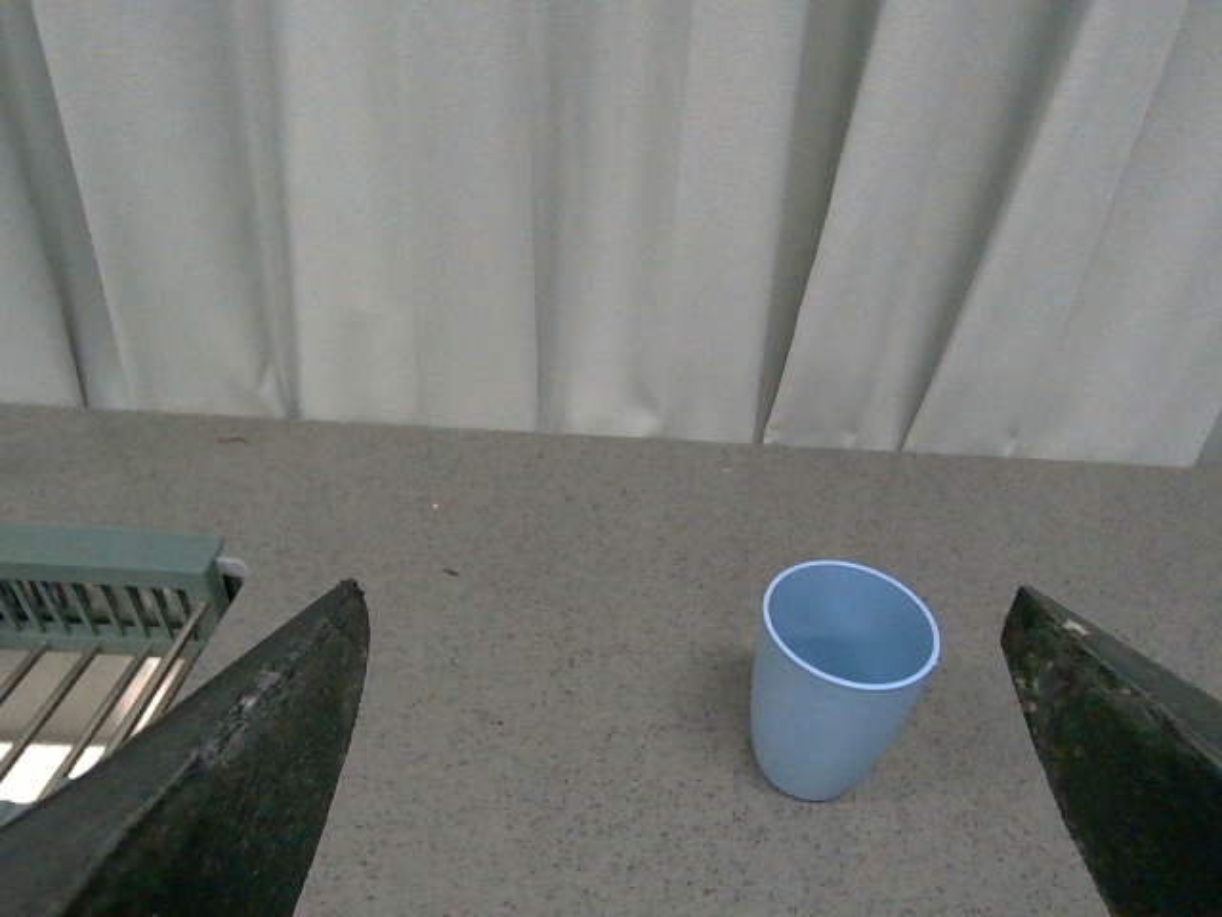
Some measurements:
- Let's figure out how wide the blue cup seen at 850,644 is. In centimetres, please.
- 7.1 centimetres
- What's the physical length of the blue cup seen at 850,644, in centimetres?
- 11.5 centimetres
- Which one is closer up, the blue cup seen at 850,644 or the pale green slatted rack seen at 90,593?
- the blue cup
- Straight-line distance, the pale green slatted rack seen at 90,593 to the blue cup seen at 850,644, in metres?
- 0.485 metres
